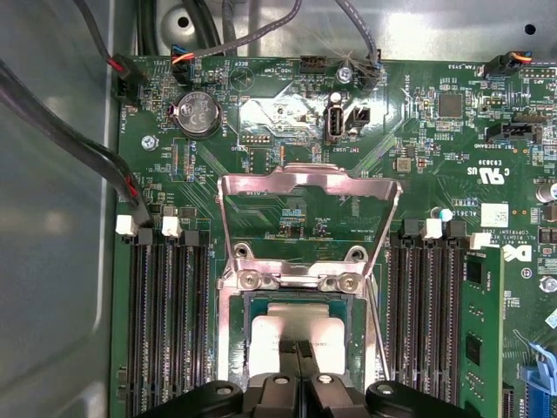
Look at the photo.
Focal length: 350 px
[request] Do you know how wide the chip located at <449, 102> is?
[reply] 1.1 cm
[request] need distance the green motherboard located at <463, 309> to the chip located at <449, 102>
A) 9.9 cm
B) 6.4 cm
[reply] A)
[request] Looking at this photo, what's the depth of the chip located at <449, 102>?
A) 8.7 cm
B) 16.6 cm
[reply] B)
